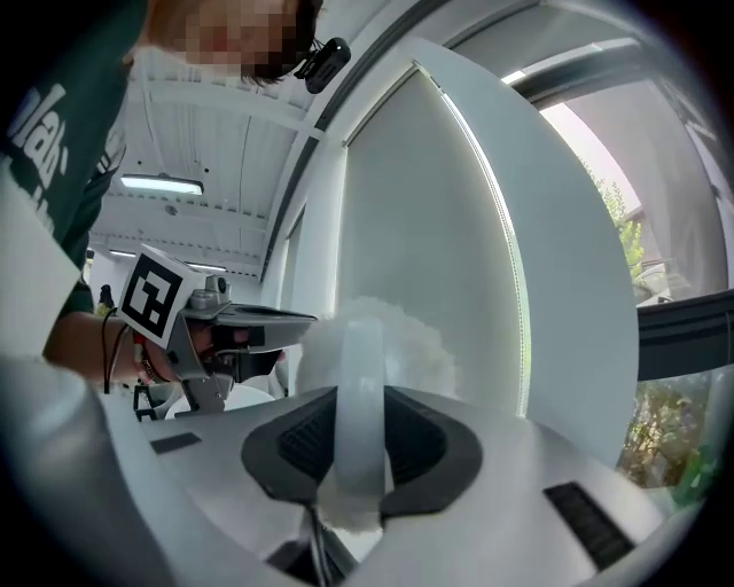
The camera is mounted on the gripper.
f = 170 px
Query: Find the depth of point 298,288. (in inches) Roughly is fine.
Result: roughly 35 in
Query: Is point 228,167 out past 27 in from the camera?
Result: yes
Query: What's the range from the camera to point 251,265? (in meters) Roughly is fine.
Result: roughly 3.23 m
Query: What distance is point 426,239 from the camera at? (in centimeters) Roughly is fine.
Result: roughly 45 cm
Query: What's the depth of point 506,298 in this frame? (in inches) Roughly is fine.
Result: roughly 11 in
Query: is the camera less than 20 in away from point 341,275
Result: no
